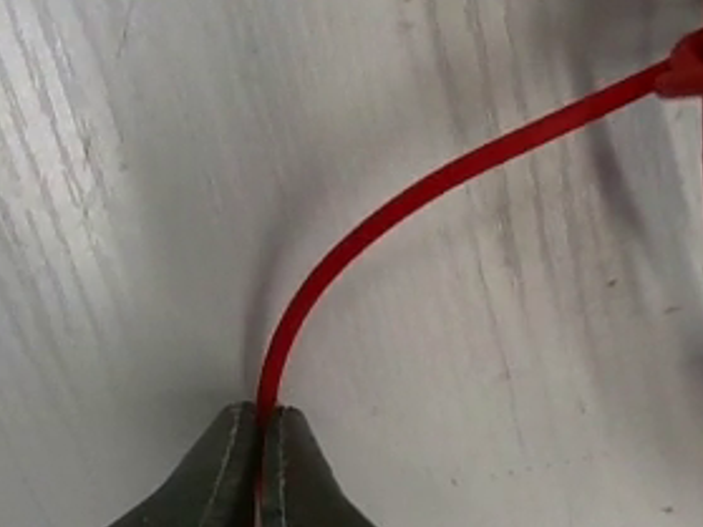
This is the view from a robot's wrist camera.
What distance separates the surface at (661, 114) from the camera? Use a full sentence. By my estimate, the surface at (661, 114) is 14.1cm from the camera.
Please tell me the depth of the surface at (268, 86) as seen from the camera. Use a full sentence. From the lens, the surface at (268, 86) is about 13.5cm away.
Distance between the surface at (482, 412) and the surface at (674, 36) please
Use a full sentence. A straight line from the surface at (482, 412) to the surface at (674, 36) would be 6.0cm long.
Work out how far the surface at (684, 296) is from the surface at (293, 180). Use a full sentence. The surface at (684, 296) and the surface at (293, 180) are 6.1cm apart.
